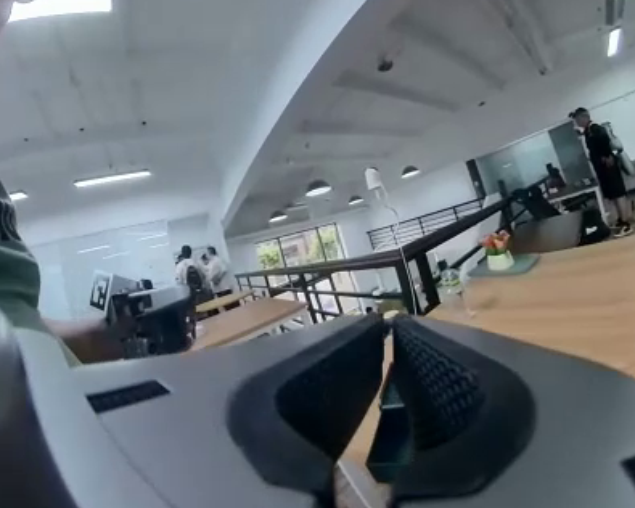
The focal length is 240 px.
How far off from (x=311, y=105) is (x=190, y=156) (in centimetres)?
432.2

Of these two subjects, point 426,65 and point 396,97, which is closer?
point 426,65

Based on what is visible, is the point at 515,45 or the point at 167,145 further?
the point at 167,145

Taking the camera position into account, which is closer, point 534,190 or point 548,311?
point 548,311

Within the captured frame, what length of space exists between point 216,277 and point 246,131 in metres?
3.089

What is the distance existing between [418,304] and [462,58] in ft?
14.783

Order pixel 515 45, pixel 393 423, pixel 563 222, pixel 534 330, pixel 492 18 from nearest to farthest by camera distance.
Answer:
pixel 393 423, pixel 534 330, pixel 563 222, pixel 492 18, pixel 515 45

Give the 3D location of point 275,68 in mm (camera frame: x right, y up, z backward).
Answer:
(-433, 1484, -1683)

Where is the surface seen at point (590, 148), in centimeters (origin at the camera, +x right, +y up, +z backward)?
(341.1, 118.8, -161.7)

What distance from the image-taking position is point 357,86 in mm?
3627

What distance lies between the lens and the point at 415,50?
2.703 metres

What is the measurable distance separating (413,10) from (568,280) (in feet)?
11.088

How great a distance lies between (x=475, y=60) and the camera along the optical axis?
2850 millimetres

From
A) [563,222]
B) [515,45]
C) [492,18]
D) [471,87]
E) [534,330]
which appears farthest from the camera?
[471,87]

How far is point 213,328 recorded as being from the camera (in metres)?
1.837

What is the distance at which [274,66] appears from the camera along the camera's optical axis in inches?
67.02

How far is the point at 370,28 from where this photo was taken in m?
0.874

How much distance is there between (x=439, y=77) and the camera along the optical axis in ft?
11.484

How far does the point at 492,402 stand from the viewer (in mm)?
53

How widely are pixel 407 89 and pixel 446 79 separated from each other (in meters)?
0.856

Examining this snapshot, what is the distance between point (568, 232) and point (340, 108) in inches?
177.49

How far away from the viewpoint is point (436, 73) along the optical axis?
10.981 ft

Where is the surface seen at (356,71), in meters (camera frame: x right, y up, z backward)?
(0.482, 2.947, -3.226)
